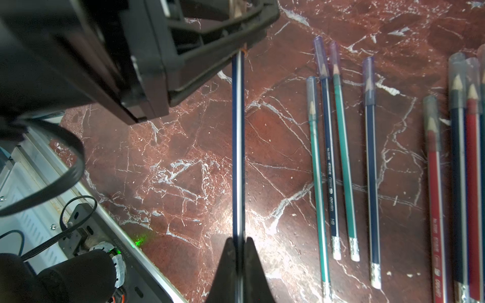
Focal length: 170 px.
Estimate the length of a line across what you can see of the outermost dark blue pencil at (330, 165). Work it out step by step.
Actual size ≈ 21.7 cm
Endpoints: (319, 36), (339, 259)
Size in the image = √((339 - 319)² + (259 - 36)²) = 224 px
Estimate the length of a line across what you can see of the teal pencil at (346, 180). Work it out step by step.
Actual size ≈ 20.8 cm
Endpoints: (333, 41), (355, 261)
Size in the image = √((355 - 333)² + (261 - 41)²) = 221 px
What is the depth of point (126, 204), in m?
0.245
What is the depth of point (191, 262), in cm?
20.7
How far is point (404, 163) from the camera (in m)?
0.159
